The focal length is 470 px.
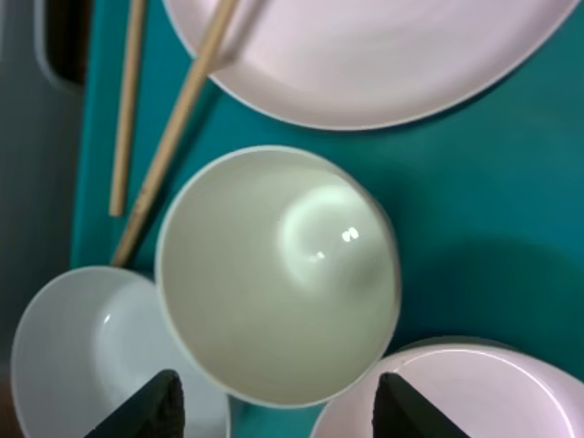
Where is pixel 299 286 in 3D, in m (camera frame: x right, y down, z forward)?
(0.003, 0.030, 0.209)

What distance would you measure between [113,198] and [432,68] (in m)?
0.171

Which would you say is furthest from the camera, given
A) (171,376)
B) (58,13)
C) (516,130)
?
(58,13)

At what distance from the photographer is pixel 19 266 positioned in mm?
241

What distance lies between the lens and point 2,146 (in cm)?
22.0

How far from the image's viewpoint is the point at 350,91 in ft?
0.674

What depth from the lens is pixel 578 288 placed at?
188 mm

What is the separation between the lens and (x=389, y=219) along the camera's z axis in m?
0.209

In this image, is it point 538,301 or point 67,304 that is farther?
point 67,304

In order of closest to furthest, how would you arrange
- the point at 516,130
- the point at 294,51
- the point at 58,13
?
the point at 516,130 < the point at 294,51 < the point at 58,13

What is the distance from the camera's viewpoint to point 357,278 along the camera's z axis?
20.5 cm

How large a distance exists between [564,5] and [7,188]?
0.825 ft

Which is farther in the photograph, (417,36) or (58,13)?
(58,13)

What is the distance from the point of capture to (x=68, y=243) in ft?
0.874

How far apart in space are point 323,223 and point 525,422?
0.117 metres

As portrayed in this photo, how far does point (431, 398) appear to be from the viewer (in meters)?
0.204

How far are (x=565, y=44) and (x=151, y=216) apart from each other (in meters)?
0.203

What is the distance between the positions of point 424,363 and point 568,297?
6.3cm

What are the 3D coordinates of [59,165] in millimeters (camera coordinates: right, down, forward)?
(-127, -29, 252)

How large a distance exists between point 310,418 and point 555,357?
11.2 cm

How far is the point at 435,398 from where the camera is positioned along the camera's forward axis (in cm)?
20.3

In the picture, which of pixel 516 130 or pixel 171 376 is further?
pixel 516 130

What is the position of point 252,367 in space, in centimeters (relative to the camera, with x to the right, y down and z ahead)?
(-1.3, 4.9, 15.5)
